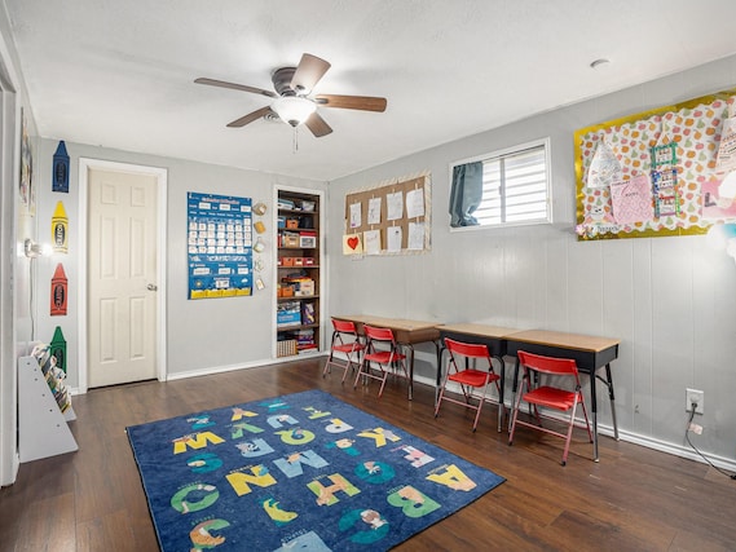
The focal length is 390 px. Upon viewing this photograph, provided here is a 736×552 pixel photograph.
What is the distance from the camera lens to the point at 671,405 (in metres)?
2.59

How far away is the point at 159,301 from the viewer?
4419mm

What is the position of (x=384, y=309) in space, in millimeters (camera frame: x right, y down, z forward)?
(209, 412, 4783)

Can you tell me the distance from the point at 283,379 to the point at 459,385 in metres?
1.95

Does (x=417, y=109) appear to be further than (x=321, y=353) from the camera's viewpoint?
No

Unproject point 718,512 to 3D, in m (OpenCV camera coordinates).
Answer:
(1.78, 1.20, 1.95)

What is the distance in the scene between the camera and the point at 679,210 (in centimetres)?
253

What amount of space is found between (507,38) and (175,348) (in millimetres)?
4365

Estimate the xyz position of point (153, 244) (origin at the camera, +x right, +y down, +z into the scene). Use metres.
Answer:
(-2.46, -0.36, 4.50)

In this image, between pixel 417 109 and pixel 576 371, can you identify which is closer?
pixel 576 371

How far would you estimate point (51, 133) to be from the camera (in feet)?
12.3

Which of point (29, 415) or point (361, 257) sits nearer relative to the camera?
point (29, 415)

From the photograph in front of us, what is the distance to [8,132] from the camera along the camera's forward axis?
2.26 meters

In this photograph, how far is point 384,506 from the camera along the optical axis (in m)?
2.02

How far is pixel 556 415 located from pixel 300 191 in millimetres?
4122

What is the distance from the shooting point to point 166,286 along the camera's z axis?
14.5ft

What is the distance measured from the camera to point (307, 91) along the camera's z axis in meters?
2.44

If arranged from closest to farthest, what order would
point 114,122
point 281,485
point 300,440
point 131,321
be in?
point 281,485, point 300,440, point 114,122, point 131,321

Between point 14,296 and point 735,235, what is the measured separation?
13.8ft

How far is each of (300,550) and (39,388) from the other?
7.01ft

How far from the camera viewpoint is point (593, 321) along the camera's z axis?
2.95 meters

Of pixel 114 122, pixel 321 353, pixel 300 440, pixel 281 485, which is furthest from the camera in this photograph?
pixel 321 353

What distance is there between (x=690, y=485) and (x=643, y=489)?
11.4 inches
